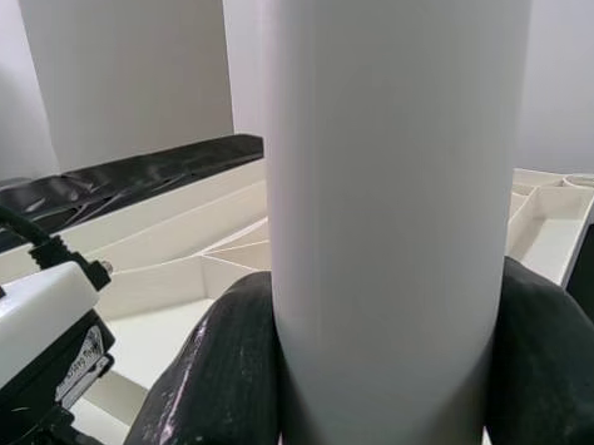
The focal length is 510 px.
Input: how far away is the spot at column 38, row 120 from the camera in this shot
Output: 38.2 in from the camera.
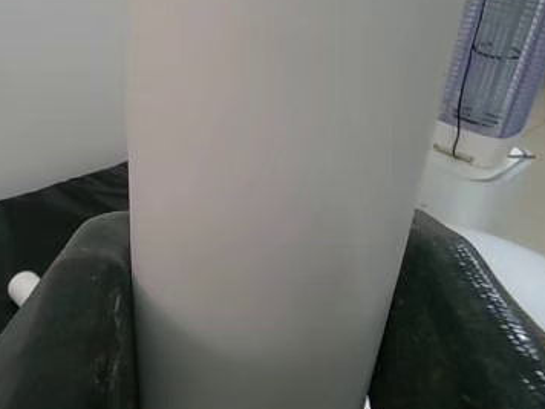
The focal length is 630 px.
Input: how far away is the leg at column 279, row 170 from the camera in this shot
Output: 2.4 in from the camera.
